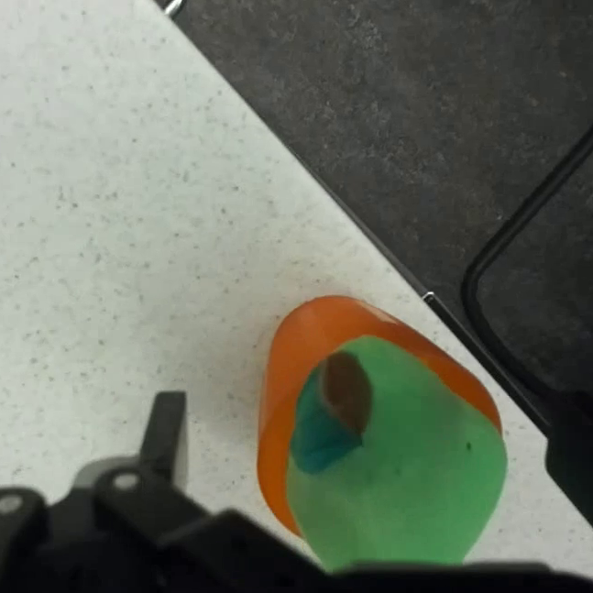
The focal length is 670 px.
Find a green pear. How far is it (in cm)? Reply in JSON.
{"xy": [399, 457], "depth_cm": 16.5}
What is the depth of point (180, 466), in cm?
13.8
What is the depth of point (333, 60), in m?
1.071
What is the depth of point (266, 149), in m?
0.250
